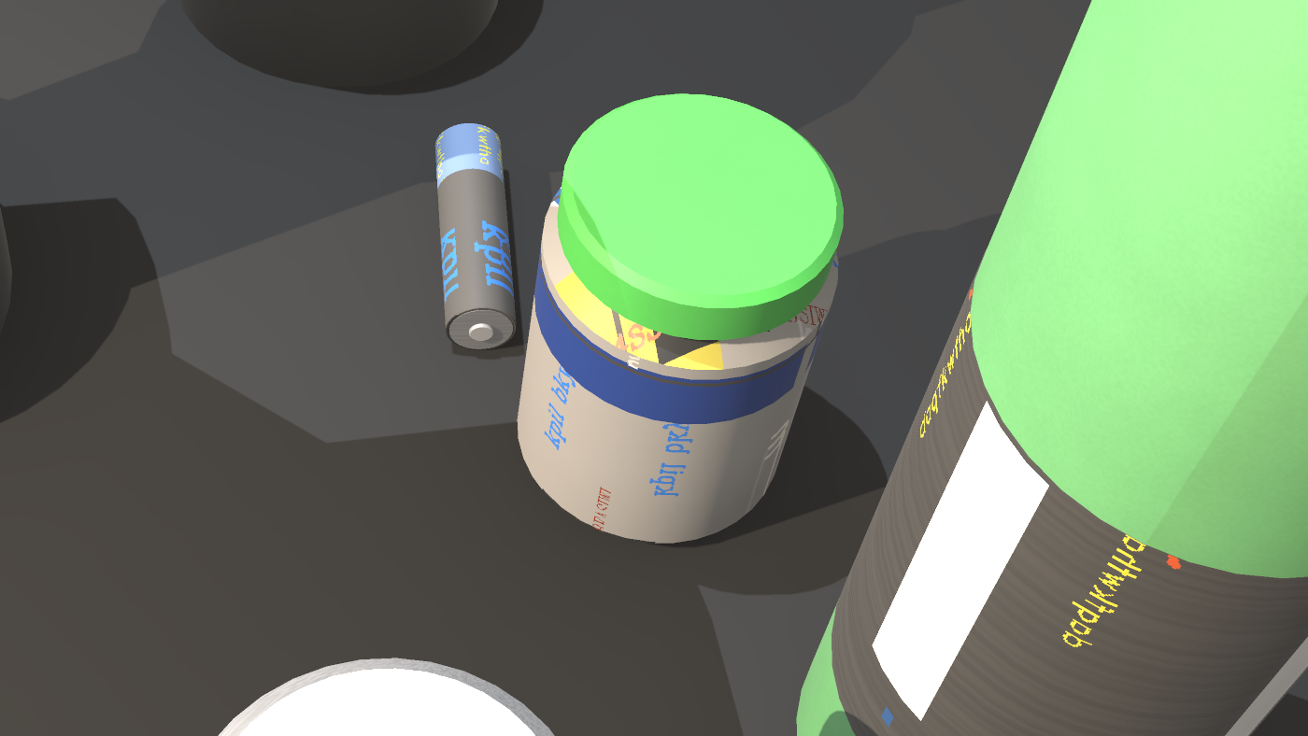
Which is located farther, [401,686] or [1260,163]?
[401,686]

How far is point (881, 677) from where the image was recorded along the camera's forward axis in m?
0.389

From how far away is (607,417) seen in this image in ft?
1.428

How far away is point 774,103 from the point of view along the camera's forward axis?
57.6 centimetres

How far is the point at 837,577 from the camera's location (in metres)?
0.480

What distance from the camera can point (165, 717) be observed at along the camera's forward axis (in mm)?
434

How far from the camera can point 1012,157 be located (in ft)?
1.890

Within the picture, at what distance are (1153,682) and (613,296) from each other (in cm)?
13.9

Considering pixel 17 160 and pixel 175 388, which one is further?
pixel 17 160

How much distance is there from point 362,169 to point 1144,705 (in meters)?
0.283

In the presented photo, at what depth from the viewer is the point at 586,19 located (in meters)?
0.587

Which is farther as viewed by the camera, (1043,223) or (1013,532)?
(1013,532)

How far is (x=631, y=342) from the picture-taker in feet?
1.360

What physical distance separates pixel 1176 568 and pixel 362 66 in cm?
31.7

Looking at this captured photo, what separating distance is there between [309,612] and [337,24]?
0.174 m

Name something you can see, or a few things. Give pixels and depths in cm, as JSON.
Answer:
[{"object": "jar", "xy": [675, 315], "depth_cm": 40.4}]

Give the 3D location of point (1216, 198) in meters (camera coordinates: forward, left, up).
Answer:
(0.257, -0.075, 0.023)

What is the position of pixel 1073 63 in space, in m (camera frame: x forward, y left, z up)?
(0.288, -0.063, 0.046)
